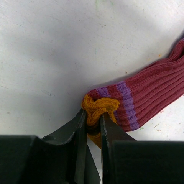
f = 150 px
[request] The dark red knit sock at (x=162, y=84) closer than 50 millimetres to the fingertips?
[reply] no
